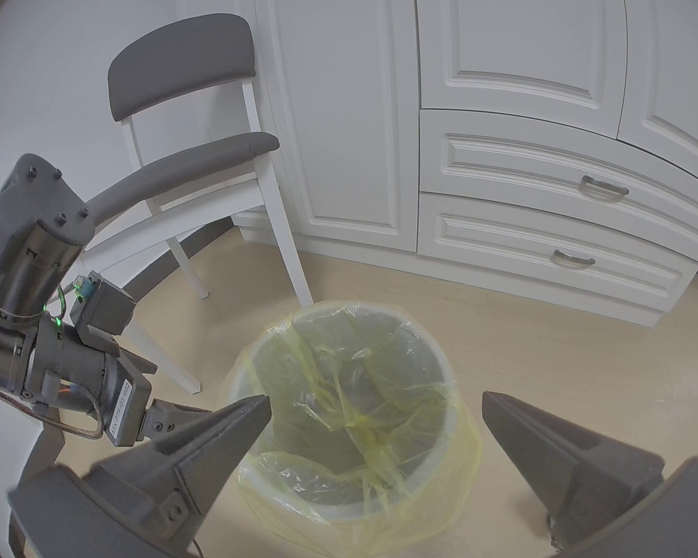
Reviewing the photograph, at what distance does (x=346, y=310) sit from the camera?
0.955 ft

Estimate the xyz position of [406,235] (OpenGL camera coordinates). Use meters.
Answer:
(0.156, 0.117, -0.608)

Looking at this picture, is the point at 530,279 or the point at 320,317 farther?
the point at 530,279

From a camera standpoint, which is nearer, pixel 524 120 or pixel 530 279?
pixel 524 120

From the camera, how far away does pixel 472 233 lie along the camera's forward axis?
50.8 cm

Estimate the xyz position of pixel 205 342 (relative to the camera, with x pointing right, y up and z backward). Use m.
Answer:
(-0.408, -0.175, -0.589)

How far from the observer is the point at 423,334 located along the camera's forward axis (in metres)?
0.243

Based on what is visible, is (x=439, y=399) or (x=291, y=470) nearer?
(x=291, y=470)

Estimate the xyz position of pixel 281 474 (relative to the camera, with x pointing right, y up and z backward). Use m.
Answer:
(-0.061, -0.163, -0.155)

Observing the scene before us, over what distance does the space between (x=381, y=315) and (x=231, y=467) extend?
0.233 m

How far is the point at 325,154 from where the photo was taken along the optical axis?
56.4cm

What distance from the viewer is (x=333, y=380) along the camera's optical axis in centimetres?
31.4

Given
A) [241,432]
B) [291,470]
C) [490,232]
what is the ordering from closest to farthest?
[241,432] < [291,470] < [490,232]

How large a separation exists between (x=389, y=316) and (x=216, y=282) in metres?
0.762

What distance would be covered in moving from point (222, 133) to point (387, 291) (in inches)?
30.11

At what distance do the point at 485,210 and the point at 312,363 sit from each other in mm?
473

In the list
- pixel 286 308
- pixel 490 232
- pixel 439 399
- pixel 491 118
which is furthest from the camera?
pixel 286 308

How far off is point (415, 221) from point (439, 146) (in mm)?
196

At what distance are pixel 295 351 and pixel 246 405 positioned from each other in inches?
8.49

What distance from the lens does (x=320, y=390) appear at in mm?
306

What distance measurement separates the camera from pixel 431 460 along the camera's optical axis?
0.478 ft

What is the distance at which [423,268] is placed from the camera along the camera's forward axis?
2.156 feet

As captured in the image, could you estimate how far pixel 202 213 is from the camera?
28.8 cm
